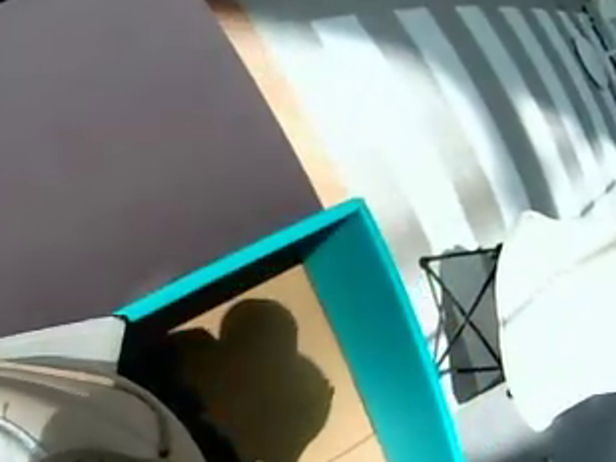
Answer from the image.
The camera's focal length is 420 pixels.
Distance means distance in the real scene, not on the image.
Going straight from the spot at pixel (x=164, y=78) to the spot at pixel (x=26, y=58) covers 14.4 cm.
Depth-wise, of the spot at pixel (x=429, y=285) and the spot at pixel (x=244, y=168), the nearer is the spot at pixel (x=244, y=168).
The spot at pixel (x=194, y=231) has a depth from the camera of 35.9 cm.
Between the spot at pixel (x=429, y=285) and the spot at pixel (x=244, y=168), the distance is 113.7 cm.
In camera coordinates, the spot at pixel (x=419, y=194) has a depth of 143.6 cm.
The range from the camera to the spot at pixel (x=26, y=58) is 32.6 cm.
